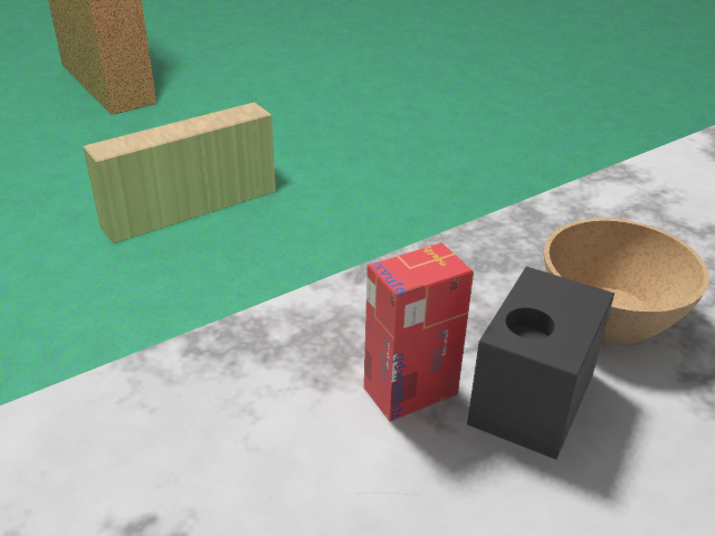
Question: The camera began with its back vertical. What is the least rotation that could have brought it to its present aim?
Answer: 36 deg

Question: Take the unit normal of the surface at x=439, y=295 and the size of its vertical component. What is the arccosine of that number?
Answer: 90 deg

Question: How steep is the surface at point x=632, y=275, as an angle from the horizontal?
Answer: 58 deg

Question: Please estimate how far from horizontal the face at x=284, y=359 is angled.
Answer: 0 deg

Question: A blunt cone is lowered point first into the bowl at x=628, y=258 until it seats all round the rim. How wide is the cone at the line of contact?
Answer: 9.0 cm

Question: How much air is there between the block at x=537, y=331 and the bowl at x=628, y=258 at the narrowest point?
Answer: 0.9 cm

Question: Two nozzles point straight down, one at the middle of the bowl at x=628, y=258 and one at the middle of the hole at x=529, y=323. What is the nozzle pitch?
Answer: 10.8 cm

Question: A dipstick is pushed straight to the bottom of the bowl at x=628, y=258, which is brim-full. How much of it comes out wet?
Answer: 4.0 cm

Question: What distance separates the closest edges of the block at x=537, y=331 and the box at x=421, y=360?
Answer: 1.3 cm

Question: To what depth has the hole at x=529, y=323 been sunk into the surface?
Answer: 1.3 cm

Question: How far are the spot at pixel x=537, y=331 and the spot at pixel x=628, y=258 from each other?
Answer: 13.6 cm

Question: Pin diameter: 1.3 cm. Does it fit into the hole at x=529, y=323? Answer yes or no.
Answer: yes

